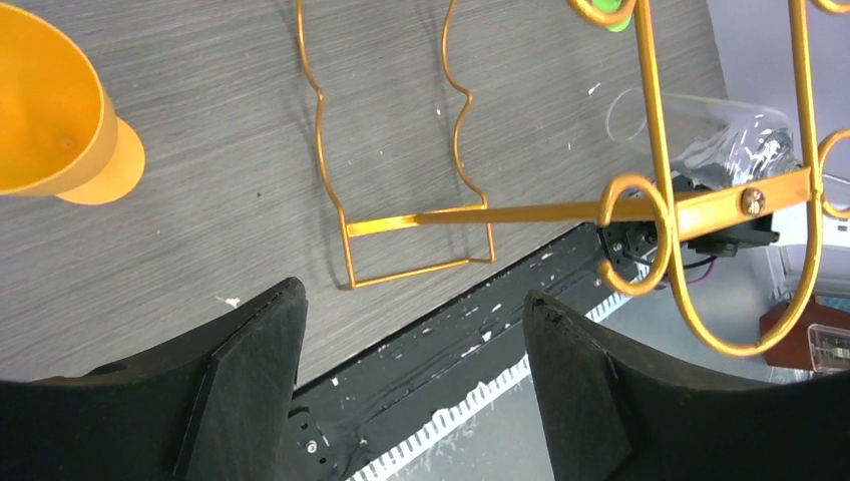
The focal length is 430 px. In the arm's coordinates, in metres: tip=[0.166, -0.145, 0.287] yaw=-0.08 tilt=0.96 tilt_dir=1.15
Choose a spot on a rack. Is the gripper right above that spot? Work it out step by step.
Rack: at (689, 215)
Where the gripper would land: (289, 263)
Gap right in the image ~ 0.067 m
Gap up in the image ~ 0.026 m
Image right, in the arm's axes = (cos(yaw), sin(yaw)) = (cos(-0.08), sin(-0.08)) = (0.997, -0.080)
Image up, in the arm's axes = (-sin(yaw), cos(yaw)) = (0.080, 0.997)
Move = gap right * image right + gap up * image up = 0.067 * (0.997, -0.080) + 0.026 * (0.080, 0.997) = (0.069, 0.021) m
Target = tip + move = (0.166, -0.145) + (0.069, 0.021) = (0.235, -0.124) m
Length of the move = sqrt(0.069**2 + 0.021**2) = 0.072 m
Lined up (within 0.02 m)? 0.072 >= 0.02, so no
